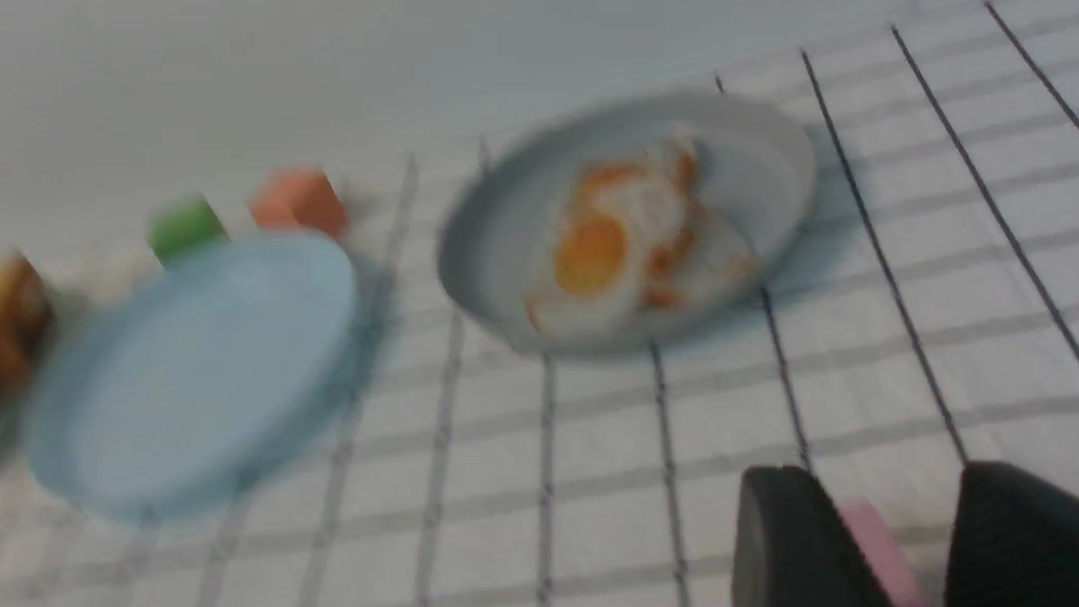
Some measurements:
Quick one: is the pink cube at <296, 202> under 1in wide? No
Checking: how far is the grey plate at <757, 160> from the pink cube at <296, 202>? Report lengths in inches. Digits only. 10
Say the depth of the pink cube at <296, 202>. Report lengths in inches. Digits only. 22
